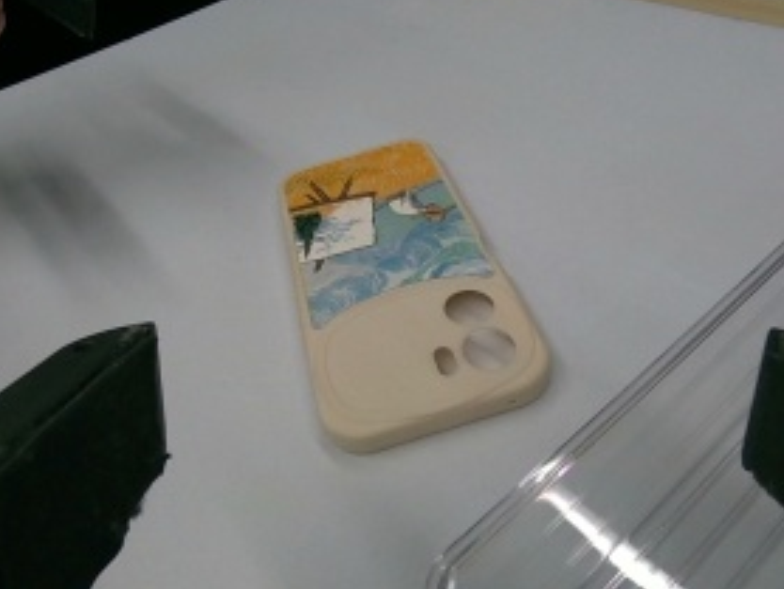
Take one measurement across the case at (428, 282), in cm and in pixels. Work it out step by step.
Real size ~ 8.1 cm
Edge pixels: (299, 323), (499, 261)
Apparent size = sqrt((499 - 299)**2 + (323 - 261)**2) = 209 px
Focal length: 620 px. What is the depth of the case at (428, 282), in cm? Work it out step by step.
Distance = focal length * real size / apparent size = 620 * 8.1 / 209 = 24.0 cm
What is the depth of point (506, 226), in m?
0.272
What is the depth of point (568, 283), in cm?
24.1
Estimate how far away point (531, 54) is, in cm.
38.2
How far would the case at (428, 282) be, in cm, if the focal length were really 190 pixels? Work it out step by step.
Distance = focal length * real size / apparent size = 190 * 8.1 / 209 = 7.4 cm
